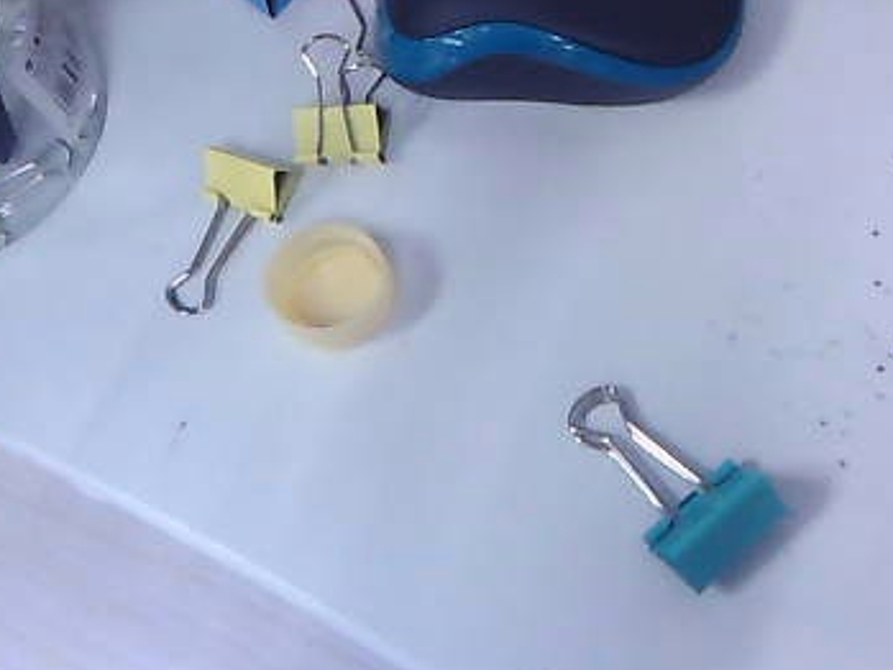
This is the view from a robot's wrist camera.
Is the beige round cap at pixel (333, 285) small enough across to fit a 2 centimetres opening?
No.
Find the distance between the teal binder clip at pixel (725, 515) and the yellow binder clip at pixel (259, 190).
15.0 centimetres.
